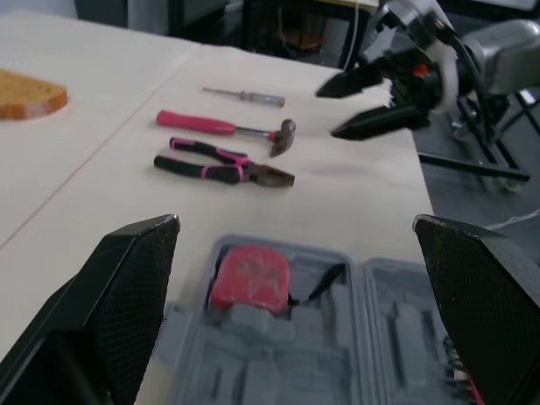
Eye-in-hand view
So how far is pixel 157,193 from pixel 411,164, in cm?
About 32.2cm apart.

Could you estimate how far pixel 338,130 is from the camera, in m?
It's roughly 0.323m from the lens.

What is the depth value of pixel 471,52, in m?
Approximately 0.321m.

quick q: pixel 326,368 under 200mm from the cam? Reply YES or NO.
NO

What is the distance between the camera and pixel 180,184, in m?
Depth: 0.374m.

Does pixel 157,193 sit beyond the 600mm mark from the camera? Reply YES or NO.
NO

